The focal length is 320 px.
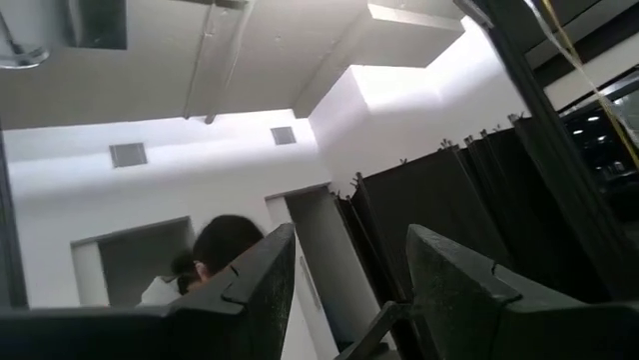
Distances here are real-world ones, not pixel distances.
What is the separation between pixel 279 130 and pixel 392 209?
1.828m

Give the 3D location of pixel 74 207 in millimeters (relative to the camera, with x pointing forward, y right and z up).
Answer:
(2802, -2205, -244)

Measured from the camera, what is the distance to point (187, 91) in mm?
3006

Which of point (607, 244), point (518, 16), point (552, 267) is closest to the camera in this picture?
point (607, 244)

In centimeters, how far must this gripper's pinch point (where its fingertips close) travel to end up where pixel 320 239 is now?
361.3

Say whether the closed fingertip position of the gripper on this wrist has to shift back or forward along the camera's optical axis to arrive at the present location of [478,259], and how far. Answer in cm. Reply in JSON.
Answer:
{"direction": "back", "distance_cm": 3.2}

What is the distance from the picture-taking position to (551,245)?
2299 millimetres

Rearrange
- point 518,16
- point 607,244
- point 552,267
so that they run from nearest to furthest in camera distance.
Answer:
point 607,244
point 552,267
point 518,16

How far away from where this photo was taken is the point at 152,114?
10.426 feet

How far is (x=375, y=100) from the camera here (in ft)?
10.481

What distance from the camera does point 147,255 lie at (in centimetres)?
300.4

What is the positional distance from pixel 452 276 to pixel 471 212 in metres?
2.680

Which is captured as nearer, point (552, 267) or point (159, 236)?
point (552, 267)

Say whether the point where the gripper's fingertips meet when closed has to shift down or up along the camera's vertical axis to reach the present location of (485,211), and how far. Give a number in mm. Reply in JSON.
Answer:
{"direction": "down", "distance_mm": 230}

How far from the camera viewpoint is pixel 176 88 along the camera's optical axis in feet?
9.589

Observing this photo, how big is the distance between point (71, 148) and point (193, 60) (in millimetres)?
1459

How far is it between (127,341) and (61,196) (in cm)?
358.8

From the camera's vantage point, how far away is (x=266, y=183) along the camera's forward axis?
3.487 m

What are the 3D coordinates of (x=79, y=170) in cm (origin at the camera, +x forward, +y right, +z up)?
(290.9, -224.4, 8.3)

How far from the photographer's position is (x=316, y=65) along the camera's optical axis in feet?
10.527

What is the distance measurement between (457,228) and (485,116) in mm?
1224

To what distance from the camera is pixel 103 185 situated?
293.9cm

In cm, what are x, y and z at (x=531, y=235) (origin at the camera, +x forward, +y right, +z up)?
(236.8, 152.0, -41.2)

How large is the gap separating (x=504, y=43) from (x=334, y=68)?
265.0 cm

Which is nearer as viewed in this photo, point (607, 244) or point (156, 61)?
point (607, 244)

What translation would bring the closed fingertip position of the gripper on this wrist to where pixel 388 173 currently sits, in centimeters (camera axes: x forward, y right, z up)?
(246.3, 49.1, 6.8)

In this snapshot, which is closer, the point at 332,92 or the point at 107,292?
the point at 107,292
